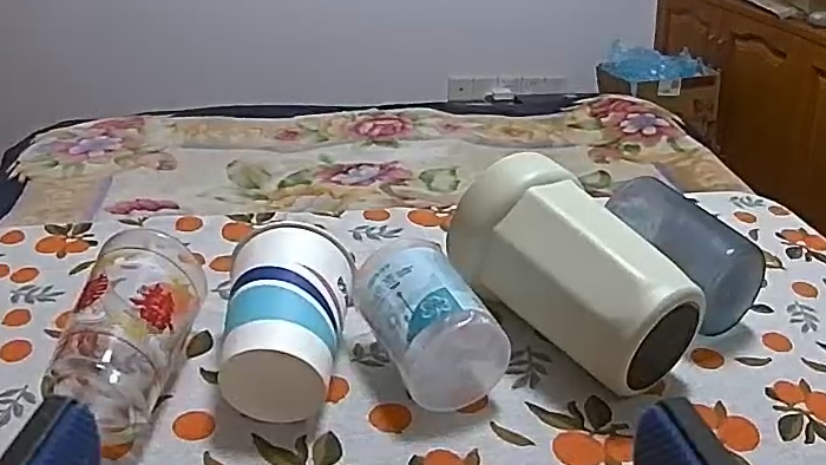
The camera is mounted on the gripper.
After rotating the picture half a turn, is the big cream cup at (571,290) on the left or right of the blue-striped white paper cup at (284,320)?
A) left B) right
A)
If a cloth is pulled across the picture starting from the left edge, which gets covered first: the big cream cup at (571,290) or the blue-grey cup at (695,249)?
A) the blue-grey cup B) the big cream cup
B)
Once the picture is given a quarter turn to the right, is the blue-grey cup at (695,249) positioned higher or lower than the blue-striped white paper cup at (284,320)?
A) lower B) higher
A)
